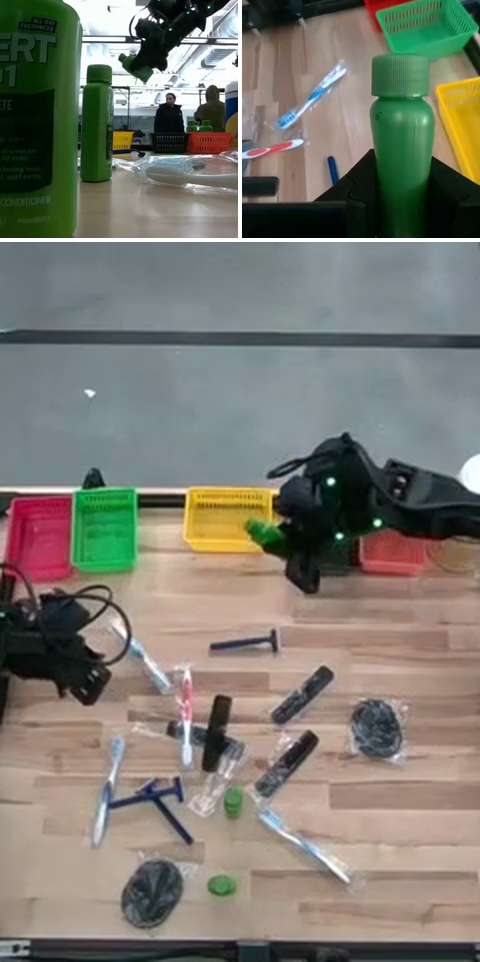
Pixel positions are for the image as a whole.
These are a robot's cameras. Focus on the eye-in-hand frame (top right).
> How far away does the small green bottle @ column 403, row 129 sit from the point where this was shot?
2.9 in.
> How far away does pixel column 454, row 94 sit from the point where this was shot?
12.3 in.
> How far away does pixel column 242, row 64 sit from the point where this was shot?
18.3 in.
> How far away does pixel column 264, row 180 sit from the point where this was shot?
13.0 in.
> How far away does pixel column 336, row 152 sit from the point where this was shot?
13.3 in.
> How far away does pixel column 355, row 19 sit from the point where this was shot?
19.1 in.
